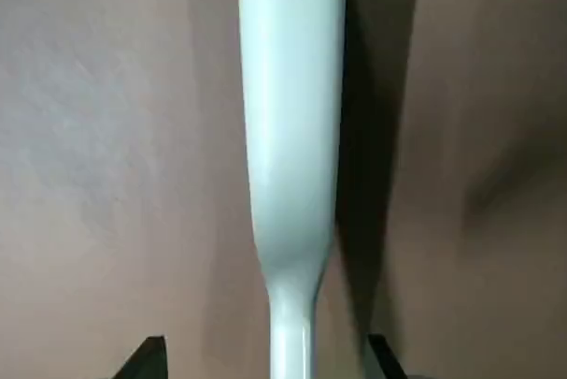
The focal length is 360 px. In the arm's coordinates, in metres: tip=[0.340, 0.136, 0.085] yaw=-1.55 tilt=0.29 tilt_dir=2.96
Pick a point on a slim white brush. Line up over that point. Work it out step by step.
Slim white brush: at (293, 129)
Going straight down, the gripper lands at: (273, 314)
Gap right in the image: about 0.011 m
Gap up in the image: about 0.086 m
Image right, in the arm's axes = (cos(yaw), sin(yaw)) = (cos(-1.55), sin(-1.55)) = (0.021, -1.000)
Image up, in the arm's axes = (-sin(yaw), cos(yaw)) = (1.000, 0.021)
Move = gap right * image right + gap up * image up = 0.011 * (0.021, -1.000) + 0.086 * (1.000, 0.021) = (0.086, -0.009) m
Goal = tip + move = (0.340, 0.136) + (0.086, -0.009) = (0.426, 0.127) m
Distance to move = sqrt(0.086^2 + (-0.009)^2) = 0.086 m
Lined up to begin with (within 0.02 m)? 0.086 >= 0.02, so no
